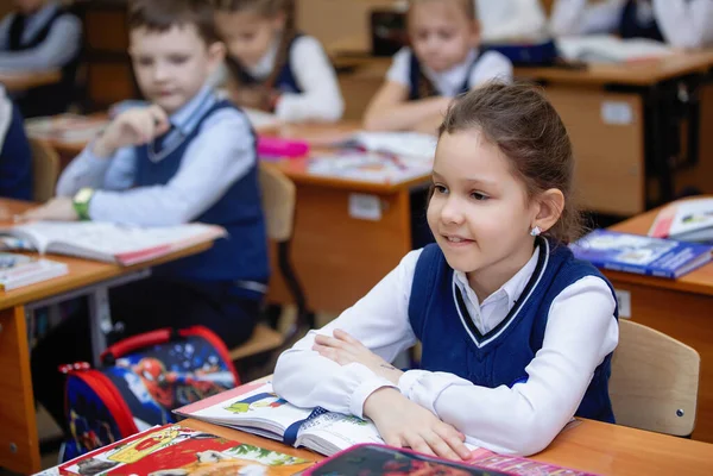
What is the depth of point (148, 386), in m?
2.102
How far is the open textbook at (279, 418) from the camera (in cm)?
145.1
